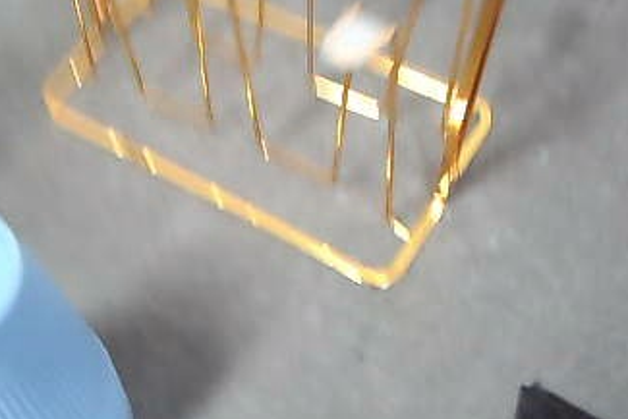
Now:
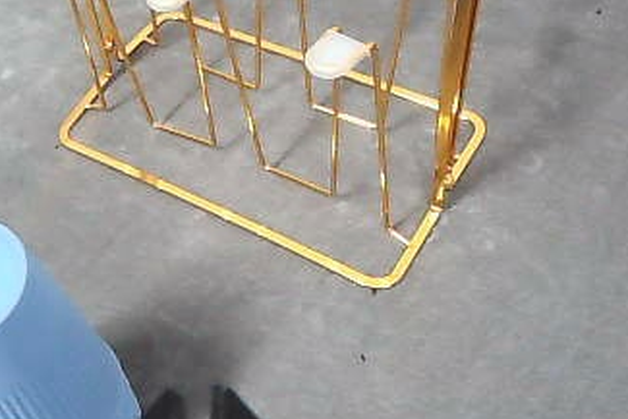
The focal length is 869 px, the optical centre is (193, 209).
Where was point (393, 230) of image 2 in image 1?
[395, 223]
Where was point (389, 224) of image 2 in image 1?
[391, 216]
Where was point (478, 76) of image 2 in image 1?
[486, 61]
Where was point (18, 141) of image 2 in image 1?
[2, 111]
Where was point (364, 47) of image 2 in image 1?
[387, 41]
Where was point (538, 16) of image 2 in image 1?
out of view
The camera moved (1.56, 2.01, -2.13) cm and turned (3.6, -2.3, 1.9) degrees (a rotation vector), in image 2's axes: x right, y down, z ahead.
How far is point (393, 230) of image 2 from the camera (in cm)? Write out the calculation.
Match in image 1: (395, 223)
Lens distortion: small
Corrected for the turn = (395, 223) rotated by (-3.6, 2.3, -1.9) degrees = (434, 271)
Shift in x = 434 − 393 = 41 px
Pixels from centre = 434 − 193 = 241 px
Depth = (focal length × move right − pixels from centre × move ahead) / shift = (869 × 1.56 − 241 × (-2.13)) / 41 = (1355.64 − (-513.33)) / 41 = 1868.97 / 41 = 45.6 cm
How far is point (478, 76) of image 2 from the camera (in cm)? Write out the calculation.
Match in image 1: (486, 61)
Lens distortion: small
Corrected for the turn = (486, 61) rotated by (-3.6, 2.3, -1.9) degrees = (518, 105)
Shift in x = 518 − 478 = 40 px
Pixels from centre = 518 − 193 = 325 px
Depth = (focal length × move right − pixels from centre × move ahead) / shift = (869 × 1.56 − 325 × (-2.13)) / 40 = (1355.64 − (-692.25)) / 40 = 2047.89 / 40 = 51.2 cm
